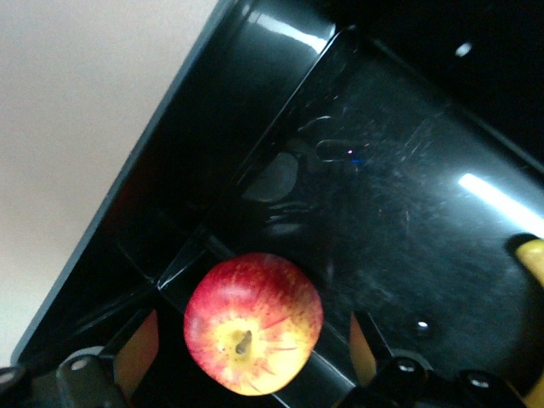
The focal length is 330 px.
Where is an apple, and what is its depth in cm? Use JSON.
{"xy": [253, 323], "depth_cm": 15.3}
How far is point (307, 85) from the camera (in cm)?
19.4
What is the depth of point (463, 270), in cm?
18.8
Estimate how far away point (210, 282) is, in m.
0.163
